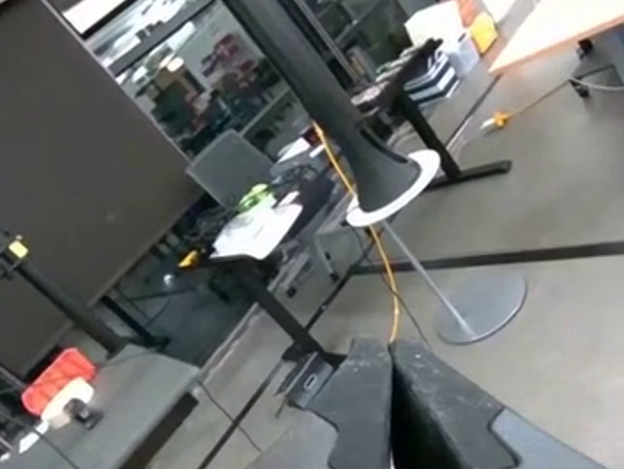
**Could you estimate how far the surface at (501,154) is from the camera? I need it in meters. Roughly is fine. Number only.**
3.2

**How far off is the surface at (7,243) from whoever took this picture? I need it in meters. Roughly is fine. Number only.**
1.3

**Please verify whether the lens is less than 0.16 meters from the surface at (446,448). (yes/no)**
Yes

**Depth estimate for the surface at (432,117), please. I need it in meters. Roughly is fine. Number only.**
4.4

